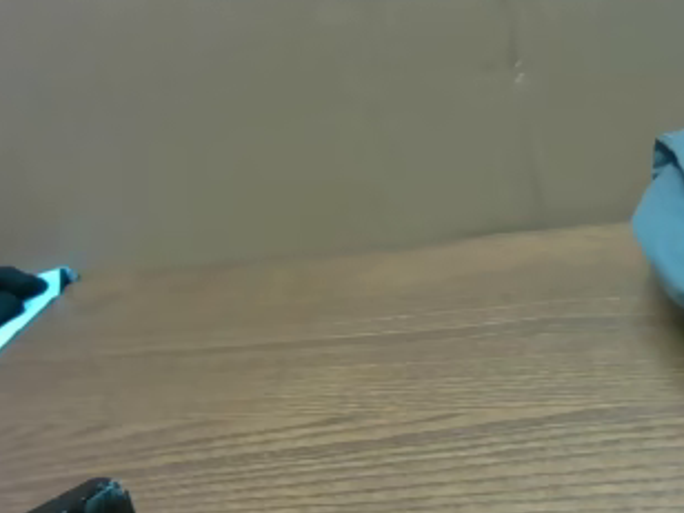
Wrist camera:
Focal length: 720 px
pixel <374, 431> distance from the brown cardboard wall at <323, 41> = 33.9 cm
nearest pick (the brown cardboard wall at <323, 41>, pixel <374, 431>) = Pixel <374, 431>
pixel <269, 218> compared to pixel <514, 98>, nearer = Pixel <514, 98>
camera depth of pixel <511, 300> = 52.5 cm
camera depth of pixel <540, 174> = 60.7 cm
lens-to-pixel <454, 207> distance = 64.9 cm
